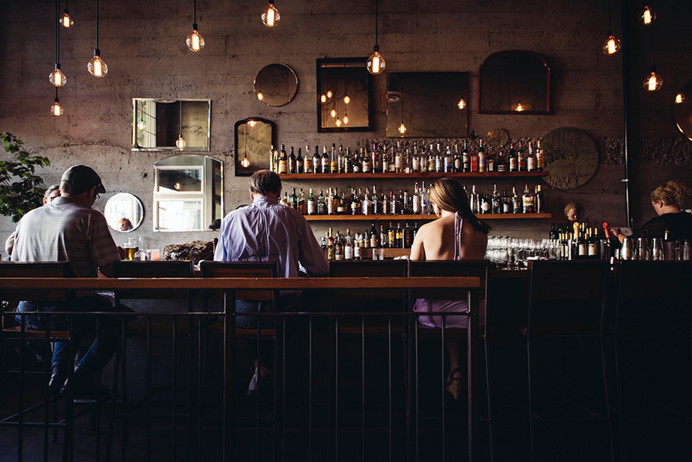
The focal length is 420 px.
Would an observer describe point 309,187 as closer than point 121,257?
No

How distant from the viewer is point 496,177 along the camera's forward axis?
191 inches

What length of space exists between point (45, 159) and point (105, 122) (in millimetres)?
811

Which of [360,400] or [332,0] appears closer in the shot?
[360,400]

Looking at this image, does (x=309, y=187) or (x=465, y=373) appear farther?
(x=309, y=187)

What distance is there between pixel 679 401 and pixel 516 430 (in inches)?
44.1

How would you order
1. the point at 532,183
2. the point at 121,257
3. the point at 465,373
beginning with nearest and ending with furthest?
the point at 465,373 < the point at 121,257 < the point at 532,183

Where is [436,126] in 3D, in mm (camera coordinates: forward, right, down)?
(5039, 1084, -1256)

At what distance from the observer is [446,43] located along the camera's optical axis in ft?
16.6

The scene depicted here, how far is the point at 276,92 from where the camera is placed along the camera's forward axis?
5.10 m

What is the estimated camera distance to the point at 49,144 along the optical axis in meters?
5.21

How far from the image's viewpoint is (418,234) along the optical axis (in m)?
2.49

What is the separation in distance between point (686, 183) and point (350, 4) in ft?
14.9

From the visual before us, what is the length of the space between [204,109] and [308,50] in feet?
4.79

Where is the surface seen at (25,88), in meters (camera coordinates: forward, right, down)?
(5.24, -3.99, -1.77)

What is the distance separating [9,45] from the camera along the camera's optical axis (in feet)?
17.2

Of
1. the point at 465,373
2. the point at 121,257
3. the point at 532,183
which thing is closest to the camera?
the point at 465,373

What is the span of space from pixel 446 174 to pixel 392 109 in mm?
1061

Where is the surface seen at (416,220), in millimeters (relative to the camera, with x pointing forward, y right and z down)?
(5070, 852, -126)

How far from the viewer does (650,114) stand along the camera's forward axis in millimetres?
5020

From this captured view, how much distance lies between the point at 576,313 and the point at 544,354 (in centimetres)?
33

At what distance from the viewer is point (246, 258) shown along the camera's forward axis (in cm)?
250

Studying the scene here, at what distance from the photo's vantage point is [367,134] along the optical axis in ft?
16.7
